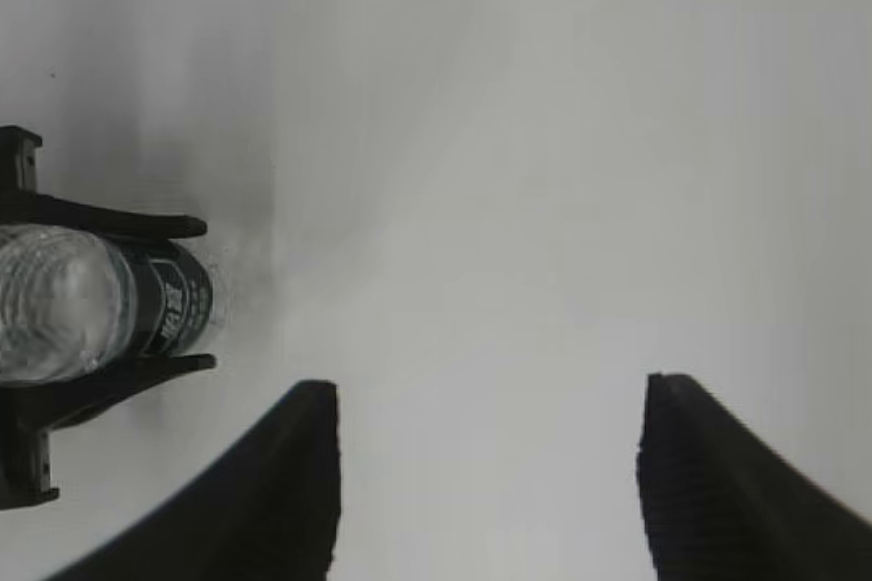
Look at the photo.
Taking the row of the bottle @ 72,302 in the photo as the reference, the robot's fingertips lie below it.
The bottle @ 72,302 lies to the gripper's left.
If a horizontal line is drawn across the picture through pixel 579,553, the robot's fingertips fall above it.
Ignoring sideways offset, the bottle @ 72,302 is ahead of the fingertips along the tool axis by 5.4 inches.
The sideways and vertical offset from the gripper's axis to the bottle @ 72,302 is 5.3 inches left and 1.8 inches down.
